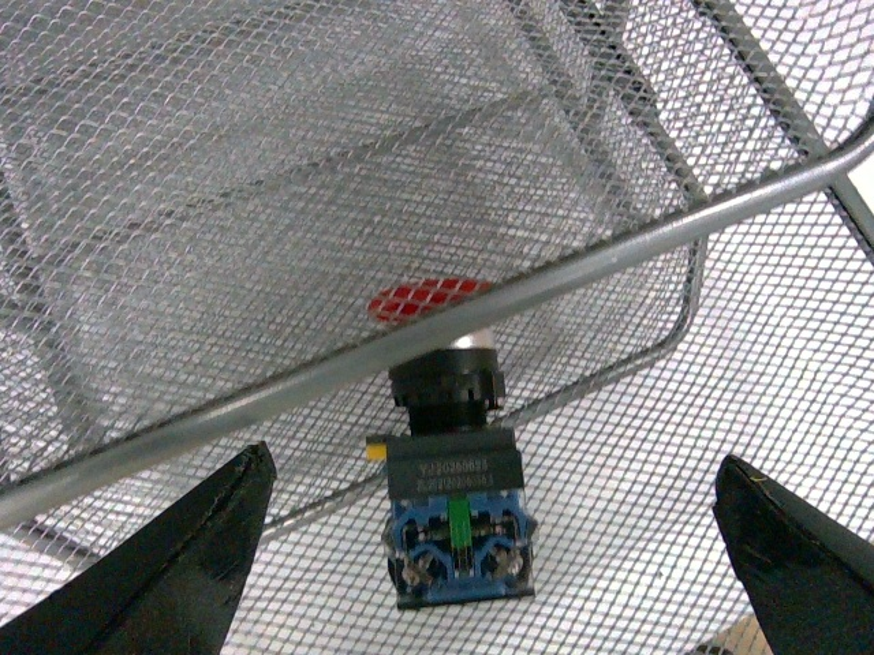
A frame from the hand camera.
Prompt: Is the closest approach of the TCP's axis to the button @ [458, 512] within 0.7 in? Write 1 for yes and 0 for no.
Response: 0

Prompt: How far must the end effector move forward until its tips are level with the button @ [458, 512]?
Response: 1.3 cm from the fingertips.

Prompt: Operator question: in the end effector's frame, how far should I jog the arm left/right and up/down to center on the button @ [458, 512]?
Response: You'd move 0.4 cm to the left and 3.1 cm down.

